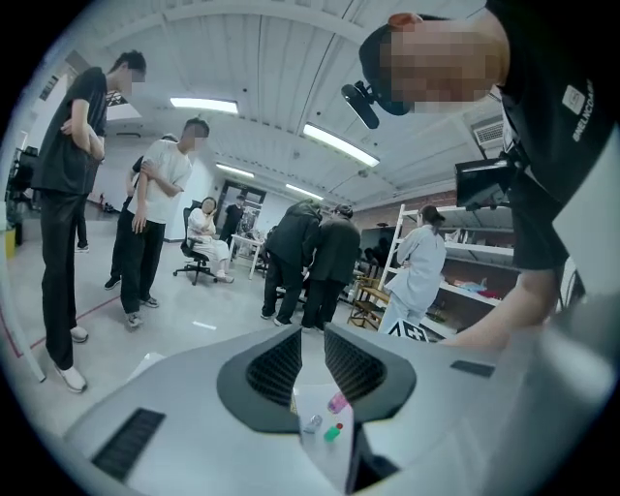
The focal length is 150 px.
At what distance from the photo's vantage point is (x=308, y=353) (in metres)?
1.233

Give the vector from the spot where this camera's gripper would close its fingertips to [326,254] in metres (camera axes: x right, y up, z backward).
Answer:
(0.146, 0.012, -1.383)

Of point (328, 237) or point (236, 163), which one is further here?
point (236, 163)

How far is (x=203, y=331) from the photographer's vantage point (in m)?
1.002

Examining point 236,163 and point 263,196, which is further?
point 263,196

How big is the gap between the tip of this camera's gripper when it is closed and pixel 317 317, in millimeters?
1787

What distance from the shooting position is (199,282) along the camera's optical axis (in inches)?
69.88

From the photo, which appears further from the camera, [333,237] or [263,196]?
[263,196]

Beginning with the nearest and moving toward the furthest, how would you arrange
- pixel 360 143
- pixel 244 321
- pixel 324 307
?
1. pixel 244 321
2. pixel 324 307
3. pixel 360 143

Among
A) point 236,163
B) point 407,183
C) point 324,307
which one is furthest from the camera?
point 236,163

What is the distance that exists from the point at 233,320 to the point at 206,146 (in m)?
4.498

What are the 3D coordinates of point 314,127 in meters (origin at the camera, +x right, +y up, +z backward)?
(0.030, 1.608, -1.576)

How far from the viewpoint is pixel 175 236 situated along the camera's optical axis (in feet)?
10.134

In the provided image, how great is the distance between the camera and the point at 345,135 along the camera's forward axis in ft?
6.484

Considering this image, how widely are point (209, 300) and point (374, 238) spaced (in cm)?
284.4

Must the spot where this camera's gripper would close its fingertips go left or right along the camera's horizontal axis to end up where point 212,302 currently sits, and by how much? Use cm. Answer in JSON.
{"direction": "left", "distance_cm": 117.9}

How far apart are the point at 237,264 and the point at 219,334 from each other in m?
2.487

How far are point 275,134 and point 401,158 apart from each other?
2.362 metres

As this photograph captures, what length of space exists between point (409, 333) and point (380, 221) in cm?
347.6

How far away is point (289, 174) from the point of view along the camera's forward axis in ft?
13.352

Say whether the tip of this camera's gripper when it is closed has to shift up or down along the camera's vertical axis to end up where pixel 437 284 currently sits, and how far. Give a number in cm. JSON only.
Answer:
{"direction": "down", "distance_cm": 20.3}

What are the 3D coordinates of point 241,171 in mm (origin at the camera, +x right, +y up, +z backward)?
(-1971, 2204, -3583)

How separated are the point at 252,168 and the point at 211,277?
339.6 cm

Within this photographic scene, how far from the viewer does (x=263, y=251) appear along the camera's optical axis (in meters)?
3.082

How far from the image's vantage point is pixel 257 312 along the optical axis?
166.2cm

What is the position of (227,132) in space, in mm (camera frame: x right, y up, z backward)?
(-1873, 2615, -2433)

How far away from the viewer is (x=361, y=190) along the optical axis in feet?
12.129
